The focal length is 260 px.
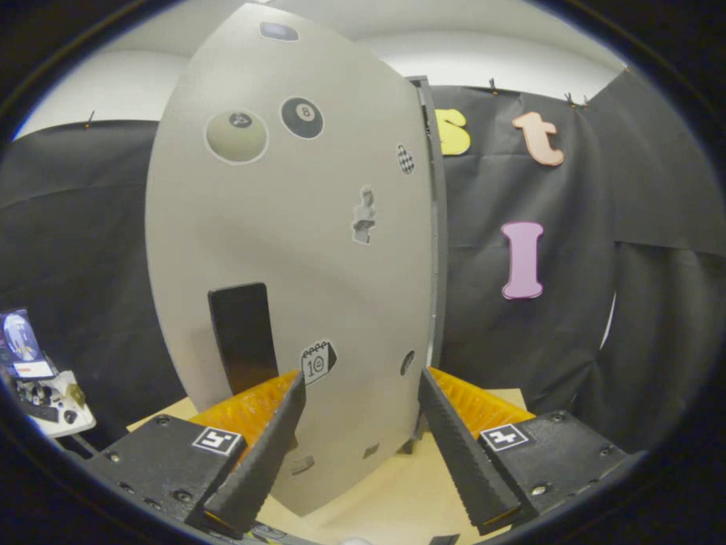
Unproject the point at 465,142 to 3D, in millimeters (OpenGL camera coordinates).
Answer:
(420, 607, -872)

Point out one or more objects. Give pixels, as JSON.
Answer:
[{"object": "dark handle", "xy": [242, 334]}, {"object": "shoe cabinet door", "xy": [290, 247]}, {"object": "table", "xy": [385, 500]}]

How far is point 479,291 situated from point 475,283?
4.0 centimetres

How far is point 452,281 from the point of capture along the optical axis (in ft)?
3.133

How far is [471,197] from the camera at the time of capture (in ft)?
2.937

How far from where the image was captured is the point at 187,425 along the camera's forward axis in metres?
0.067

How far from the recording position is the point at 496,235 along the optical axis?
0.879 metres

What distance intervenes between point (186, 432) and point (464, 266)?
0.986 meters

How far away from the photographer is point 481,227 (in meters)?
0.896

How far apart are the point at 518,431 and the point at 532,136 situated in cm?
118.5

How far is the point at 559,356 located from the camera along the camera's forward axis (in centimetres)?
82.6

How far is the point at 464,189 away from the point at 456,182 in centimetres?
4.5

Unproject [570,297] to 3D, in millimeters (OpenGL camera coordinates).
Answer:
(838, -103, -796)

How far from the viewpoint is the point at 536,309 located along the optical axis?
852mm

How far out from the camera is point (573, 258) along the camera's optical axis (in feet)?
2.555
